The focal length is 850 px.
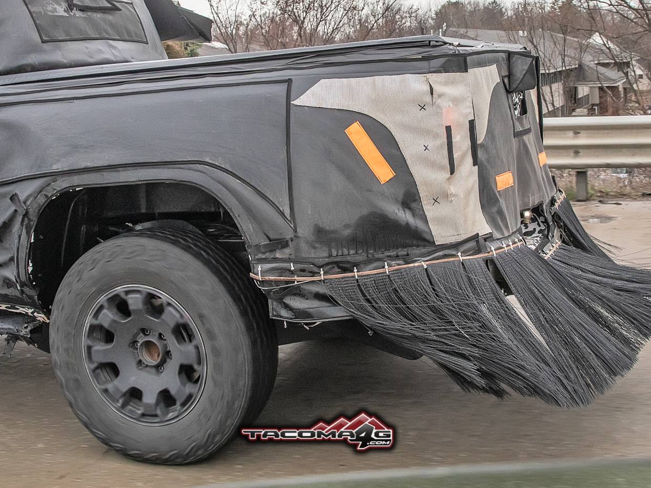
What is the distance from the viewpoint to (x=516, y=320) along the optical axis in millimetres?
2958

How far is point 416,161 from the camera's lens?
9.51 ft

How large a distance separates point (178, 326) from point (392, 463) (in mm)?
962

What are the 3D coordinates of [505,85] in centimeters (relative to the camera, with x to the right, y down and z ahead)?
(71, -63, 335)

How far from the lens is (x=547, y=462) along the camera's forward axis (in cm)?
300

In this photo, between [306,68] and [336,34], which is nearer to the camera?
[306,68]

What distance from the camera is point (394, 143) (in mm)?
2885

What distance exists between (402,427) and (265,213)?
1.20 meters

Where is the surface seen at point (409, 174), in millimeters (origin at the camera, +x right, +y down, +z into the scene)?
(287, -238, 2899)

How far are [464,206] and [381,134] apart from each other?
0.39 metres

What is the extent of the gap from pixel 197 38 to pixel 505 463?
3741 millimetres

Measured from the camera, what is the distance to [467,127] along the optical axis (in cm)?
296

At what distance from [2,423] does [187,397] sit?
1186 millimetres

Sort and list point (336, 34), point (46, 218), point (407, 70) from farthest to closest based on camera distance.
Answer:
point (336, 34)
point (46, 218)
point (407, 70)

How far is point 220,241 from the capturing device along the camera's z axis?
3.46m

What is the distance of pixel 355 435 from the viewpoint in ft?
11.3

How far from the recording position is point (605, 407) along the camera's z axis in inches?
148

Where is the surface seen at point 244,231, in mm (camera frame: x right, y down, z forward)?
(-292, -45, 3034)

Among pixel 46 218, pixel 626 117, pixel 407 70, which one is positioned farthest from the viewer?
pixel 626 117

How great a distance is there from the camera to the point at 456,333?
2926 millimetres

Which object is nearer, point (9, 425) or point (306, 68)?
point (306, 68)

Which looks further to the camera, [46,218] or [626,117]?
[626,117]

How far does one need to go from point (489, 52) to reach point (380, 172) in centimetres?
71
